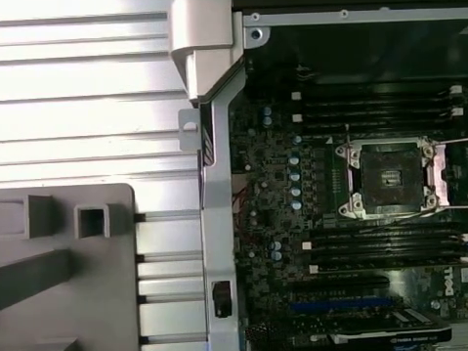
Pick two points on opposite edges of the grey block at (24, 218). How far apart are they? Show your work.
Real size ≈ 3.6 cm
Endpoints: (24, 197), (24, 239)
Size in the image = 239 − 197 = 42 px
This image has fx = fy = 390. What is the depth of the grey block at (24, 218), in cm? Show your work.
Distance from the camera = focal length × real size / size in the image = 390 × 3.6 / 42 = 33.4 cm
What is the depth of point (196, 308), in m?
0.377
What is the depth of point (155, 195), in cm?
38.0
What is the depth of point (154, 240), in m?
0.379
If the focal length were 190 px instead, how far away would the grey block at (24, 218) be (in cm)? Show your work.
Distance from the camera = focal length × real size / size in the image = 190 × 3.6 / 42 = 16.3 cm
